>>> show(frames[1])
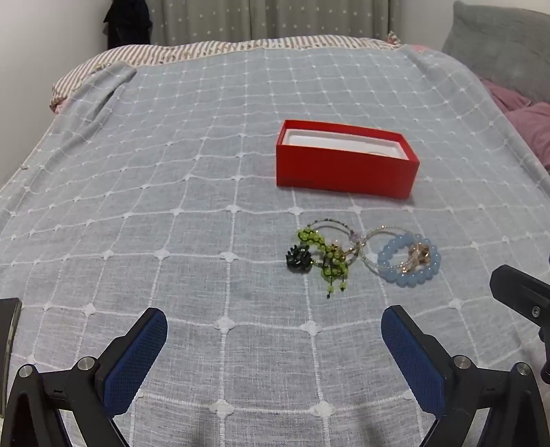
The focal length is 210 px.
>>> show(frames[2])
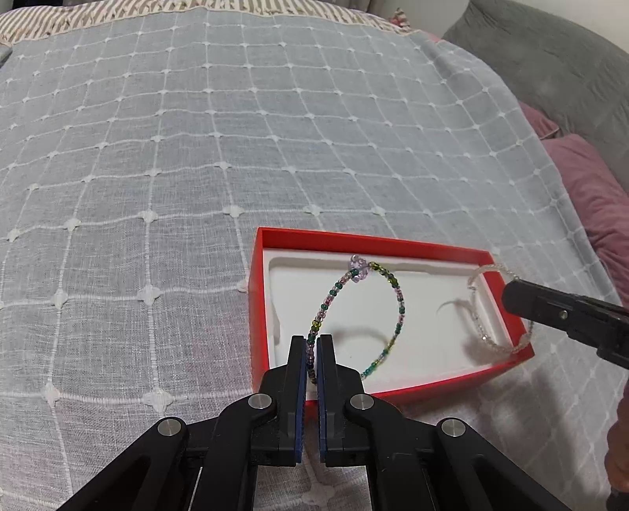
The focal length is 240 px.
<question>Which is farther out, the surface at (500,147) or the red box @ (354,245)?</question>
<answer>The surface at (500,147)</answer>
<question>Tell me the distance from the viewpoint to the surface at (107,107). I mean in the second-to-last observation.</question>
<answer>60.0 cm</answer>
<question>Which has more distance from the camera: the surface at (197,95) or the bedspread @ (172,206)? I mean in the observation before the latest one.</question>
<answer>The surface at (197,95)</answer>
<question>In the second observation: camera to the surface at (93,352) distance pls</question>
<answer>13.0 cm</answer>
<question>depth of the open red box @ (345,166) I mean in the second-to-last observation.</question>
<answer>28.6 cm</answer>
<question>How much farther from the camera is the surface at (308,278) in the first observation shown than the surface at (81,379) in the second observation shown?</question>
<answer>10.6 cm</answer>
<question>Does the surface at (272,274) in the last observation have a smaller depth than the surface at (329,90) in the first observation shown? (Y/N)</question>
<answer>Y</answer>
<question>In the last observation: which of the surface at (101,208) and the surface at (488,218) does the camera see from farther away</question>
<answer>The surface at (488,218)</answer>
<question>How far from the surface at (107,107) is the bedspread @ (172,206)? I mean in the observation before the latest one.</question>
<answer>62.3 cm</answer>
